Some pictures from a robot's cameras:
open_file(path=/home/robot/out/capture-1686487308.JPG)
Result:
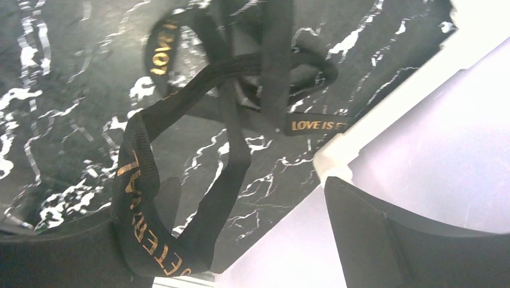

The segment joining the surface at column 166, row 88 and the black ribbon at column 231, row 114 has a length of 6.8 centimeters.
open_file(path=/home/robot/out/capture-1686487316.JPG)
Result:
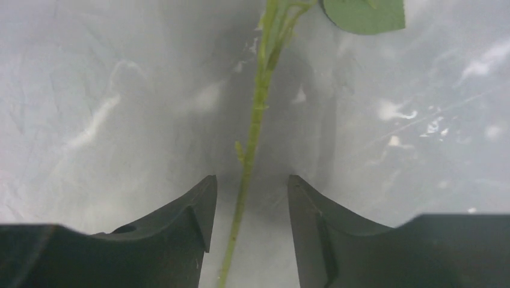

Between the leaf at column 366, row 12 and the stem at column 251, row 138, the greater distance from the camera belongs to the stem.
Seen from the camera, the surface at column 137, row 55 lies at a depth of 13.5 centimeters.
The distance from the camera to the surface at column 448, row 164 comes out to 14.3 centimeters.
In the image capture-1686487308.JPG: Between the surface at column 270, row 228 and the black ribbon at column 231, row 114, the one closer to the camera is the black ribbon at column 231, row 114.
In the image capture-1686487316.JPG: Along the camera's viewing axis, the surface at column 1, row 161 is 15.4 centimeters out.
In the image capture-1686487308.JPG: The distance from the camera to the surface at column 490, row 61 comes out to 24.2 centimeters.
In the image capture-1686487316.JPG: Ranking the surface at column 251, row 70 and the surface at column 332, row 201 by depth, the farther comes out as the surface at column 251, row 70.
